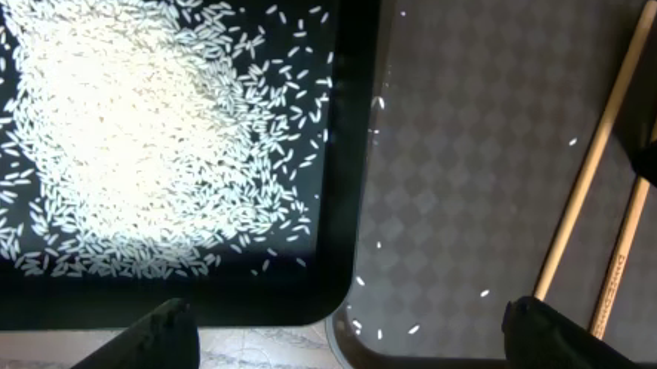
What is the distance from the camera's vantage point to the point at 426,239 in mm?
279

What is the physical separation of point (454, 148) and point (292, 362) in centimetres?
15.0

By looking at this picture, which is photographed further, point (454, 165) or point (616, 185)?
point (616, 185)

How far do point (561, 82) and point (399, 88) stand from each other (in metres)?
0.11

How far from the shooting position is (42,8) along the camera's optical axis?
21.8 cm

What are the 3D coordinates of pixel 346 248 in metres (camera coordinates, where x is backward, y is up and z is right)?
(-0.248, -0.032, 0.009)

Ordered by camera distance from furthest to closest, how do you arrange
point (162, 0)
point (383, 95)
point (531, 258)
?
point (531, 258), point (383, 95), point (162, 0)

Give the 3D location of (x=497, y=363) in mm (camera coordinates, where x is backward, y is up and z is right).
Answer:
(-300, -111, 105)

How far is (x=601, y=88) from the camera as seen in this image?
291mm

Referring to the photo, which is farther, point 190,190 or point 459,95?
point 459,95

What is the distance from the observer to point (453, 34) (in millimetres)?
264

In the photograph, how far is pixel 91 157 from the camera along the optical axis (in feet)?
0.76

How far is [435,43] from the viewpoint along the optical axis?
0.26m

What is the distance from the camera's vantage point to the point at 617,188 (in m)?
0.30

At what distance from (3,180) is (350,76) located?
6.71 inches

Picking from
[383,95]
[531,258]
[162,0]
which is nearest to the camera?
[162,0]

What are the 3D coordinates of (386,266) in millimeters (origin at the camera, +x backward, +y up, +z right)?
(-275, -46, 33)

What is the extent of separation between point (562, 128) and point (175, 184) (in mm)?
228

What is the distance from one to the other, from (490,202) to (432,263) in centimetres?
5.0

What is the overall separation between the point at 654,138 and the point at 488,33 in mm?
139

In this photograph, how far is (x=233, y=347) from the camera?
26.5cm

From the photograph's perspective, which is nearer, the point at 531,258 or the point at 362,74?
the point at 362,74

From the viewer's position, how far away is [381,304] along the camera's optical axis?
10.95 inches
